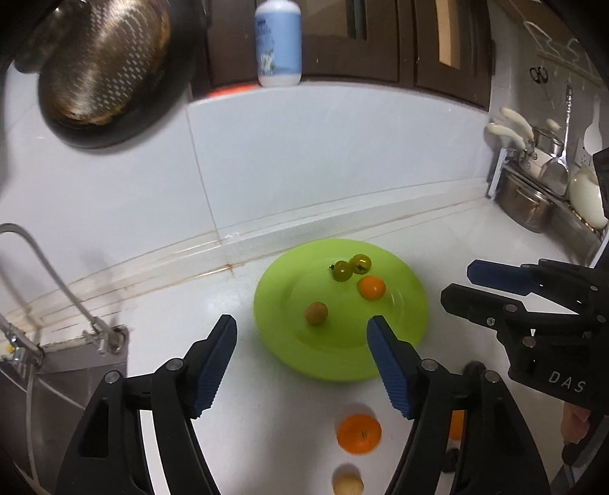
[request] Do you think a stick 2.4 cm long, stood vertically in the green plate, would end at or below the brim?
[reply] no
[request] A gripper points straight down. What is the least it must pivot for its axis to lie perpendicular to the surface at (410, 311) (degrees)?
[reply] 17
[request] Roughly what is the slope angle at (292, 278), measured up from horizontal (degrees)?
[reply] 23
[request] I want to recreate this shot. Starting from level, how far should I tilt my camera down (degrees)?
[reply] 40
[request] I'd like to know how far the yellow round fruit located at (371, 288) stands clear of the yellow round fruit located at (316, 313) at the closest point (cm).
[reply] 5.3
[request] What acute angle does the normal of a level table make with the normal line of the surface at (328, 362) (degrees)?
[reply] 16
